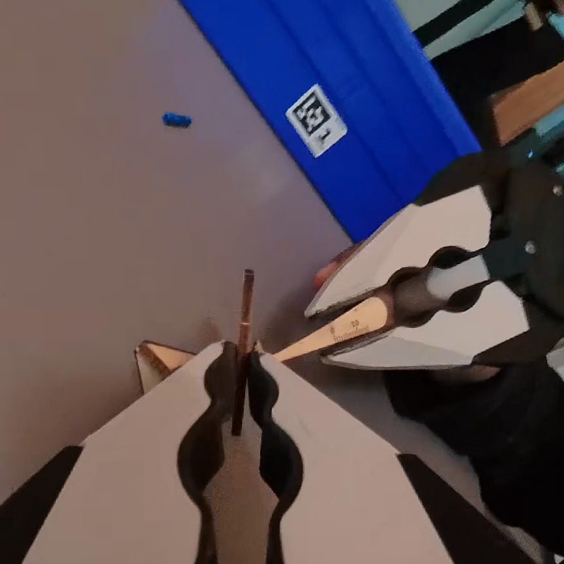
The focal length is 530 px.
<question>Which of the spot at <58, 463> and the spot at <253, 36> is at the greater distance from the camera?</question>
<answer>The spot at <253, 36></answer>
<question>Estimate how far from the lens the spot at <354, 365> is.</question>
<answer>189 millimetres</answer>
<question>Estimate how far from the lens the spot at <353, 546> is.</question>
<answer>71 millimetres</answer>
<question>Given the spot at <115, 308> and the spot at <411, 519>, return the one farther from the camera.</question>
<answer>The spot at <115, 308></answer>
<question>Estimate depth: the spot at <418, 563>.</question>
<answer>68 millimetres</answer>
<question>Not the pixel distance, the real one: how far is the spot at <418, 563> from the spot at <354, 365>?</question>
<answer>121 millimetres</answer>
